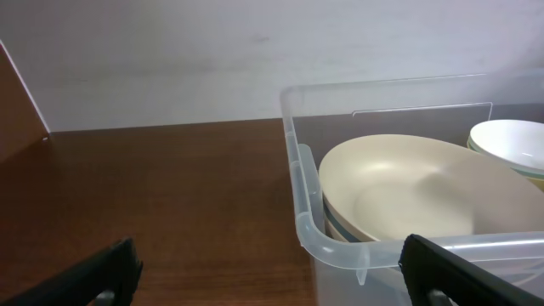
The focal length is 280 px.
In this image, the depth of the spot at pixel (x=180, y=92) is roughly 601 millimeters.
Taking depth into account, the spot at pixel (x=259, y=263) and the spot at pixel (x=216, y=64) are 423 millimeters apart.
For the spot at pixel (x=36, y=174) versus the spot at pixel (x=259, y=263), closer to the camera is the spot at pixel (x=259, y=263).
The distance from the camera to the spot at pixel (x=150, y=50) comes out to 560 millimeters.
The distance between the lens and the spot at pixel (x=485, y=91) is 365 millimeters.
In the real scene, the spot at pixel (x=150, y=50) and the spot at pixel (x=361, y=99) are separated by 439 millimeters, point to point.
